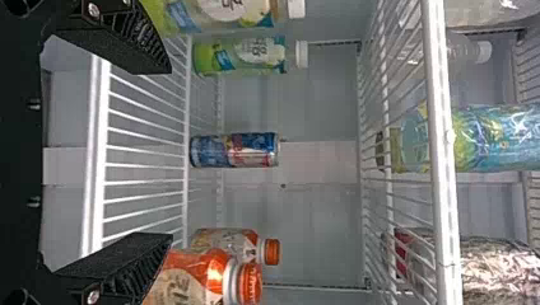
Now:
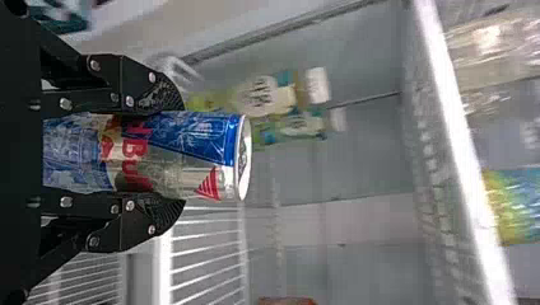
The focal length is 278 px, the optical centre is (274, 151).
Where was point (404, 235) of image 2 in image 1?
[342, 179]
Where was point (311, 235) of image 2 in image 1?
[254, 175]
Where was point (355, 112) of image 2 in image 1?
[313, 56]
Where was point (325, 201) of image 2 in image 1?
hidden
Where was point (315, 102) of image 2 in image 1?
[291, 15]
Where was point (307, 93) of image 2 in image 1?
[284, 1]
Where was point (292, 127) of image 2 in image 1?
[251, 53]
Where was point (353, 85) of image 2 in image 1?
[318, 22]
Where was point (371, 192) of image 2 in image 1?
[317, 137]
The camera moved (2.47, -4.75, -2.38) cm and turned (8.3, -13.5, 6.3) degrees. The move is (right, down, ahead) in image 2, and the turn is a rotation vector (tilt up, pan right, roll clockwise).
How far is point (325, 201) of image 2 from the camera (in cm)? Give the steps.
Same point in image 1: hidden, so can't triangulate
Estimated depth ≈ 56.8 cm
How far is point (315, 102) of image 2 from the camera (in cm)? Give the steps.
Same point in image 1: (291, 15)
Lens distortion: small
With the camera's turn undone = (291, 15) rotated by (-8.3, 13.5, -6.3) degrees = (343, 54)
Parallax in y = 54 - 102 = -48 px
Pixels from centre = 54 - 151 = -97 px
Depth = (focal length * move down - pixels from centre * move ahead) / parallax = (278 * (-4.75) - (-97) * (-2.38)) / (-48) = (-1320.5 - 230.86) / (-48) = -1551.36 / (-48) = 32.3 cm
